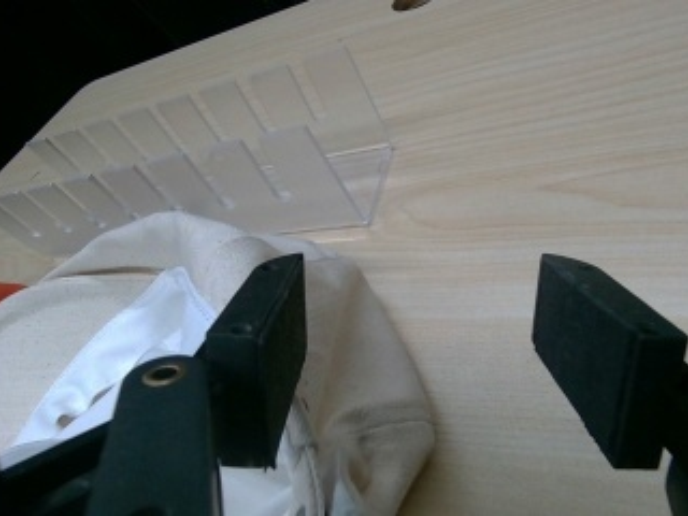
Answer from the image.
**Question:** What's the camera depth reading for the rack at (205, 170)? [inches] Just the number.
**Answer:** 9.7

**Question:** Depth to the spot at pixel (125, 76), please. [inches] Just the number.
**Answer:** 25.3

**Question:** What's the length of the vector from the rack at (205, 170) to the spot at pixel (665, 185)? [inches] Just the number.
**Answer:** 8.5

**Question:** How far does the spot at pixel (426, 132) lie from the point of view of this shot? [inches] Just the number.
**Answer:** 10.9

